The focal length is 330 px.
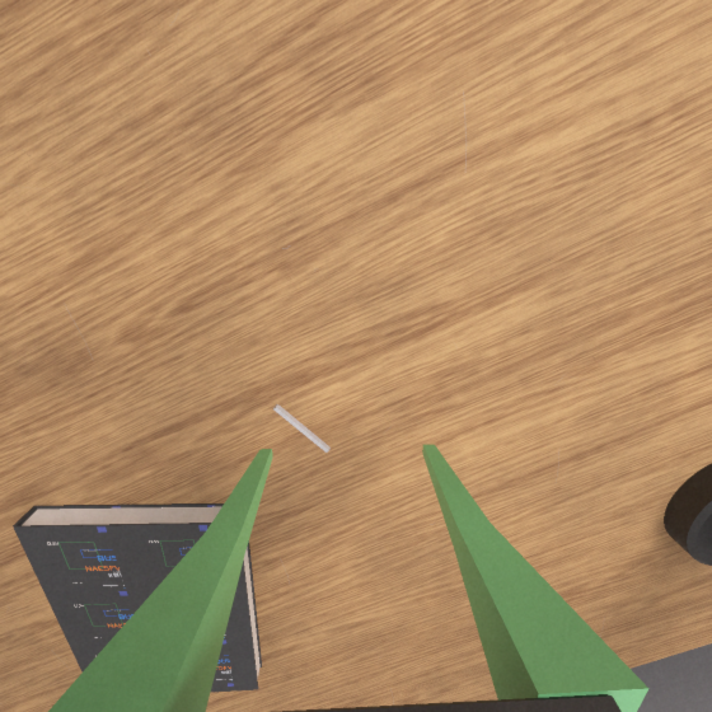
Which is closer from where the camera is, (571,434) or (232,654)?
(571,434)

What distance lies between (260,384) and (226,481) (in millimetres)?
71

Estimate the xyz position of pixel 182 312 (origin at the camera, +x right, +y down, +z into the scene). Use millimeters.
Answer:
(-85, -21, 160)

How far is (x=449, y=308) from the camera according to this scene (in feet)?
0.551

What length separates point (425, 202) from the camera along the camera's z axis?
0.148 meters

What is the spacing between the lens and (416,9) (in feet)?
0.403

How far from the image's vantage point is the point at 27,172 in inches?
5.30

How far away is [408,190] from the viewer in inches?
5.74

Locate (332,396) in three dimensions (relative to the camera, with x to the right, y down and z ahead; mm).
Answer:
(-13, 22, 183)

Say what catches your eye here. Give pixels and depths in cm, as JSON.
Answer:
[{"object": "book", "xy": [123, 568], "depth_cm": 20.3}]

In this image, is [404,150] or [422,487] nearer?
[404,150]

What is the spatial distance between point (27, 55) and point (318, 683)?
0.448m

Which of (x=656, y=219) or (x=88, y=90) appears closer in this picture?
(x=88, y=90)

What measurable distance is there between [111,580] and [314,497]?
0.137 m

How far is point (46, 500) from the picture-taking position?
198 mm

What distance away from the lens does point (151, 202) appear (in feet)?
0.464

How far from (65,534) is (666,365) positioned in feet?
1.182

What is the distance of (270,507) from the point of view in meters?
0.211
